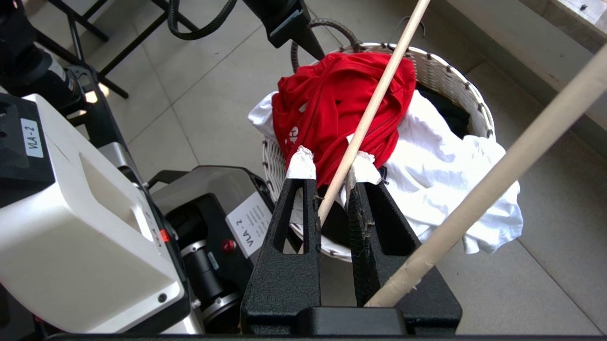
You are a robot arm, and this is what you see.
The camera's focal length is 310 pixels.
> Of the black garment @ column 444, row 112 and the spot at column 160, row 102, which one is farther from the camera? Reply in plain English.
That's the spot at column 160, row 102.
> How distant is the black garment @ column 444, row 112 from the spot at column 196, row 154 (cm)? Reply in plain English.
Close to 87.5 centimetres.
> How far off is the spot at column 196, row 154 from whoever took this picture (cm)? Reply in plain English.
That's 112.5 centimetres.
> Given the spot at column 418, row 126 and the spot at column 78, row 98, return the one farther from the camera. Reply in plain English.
The spot at column 78, row 98 is further away.
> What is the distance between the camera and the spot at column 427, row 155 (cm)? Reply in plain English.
It's 45.0 centimetres away.
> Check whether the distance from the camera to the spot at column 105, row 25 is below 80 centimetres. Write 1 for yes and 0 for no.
0
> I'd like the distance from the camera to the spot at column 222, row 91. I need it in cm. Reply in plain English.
113.9 centimetres, roughly.
